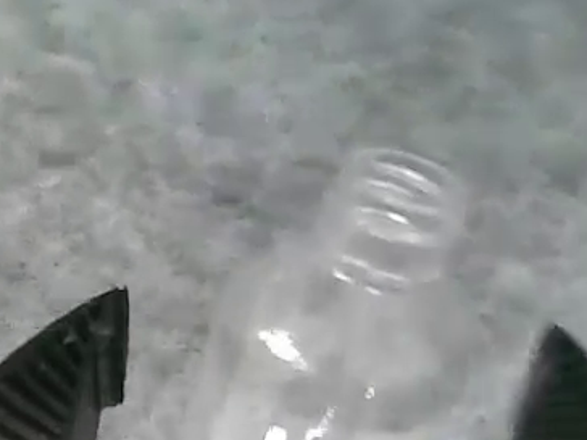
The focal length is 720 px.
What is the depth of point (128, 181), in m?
0.13
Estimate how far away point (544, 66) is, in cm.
11.5
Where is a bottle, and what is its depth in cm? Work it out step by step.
Pixel: (342, 344)
Edge pixels: (207, 349), (441, 418)
Span in the image = sqrt((441 - 207)**2 + (418 - 349)**2) = 244 px
True span ~ 5.0 cm
Distance = focal length * true span / span in the image = 720 * 5.0 / 244 = 14.8 cm
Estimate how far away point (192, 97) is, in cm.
12.4
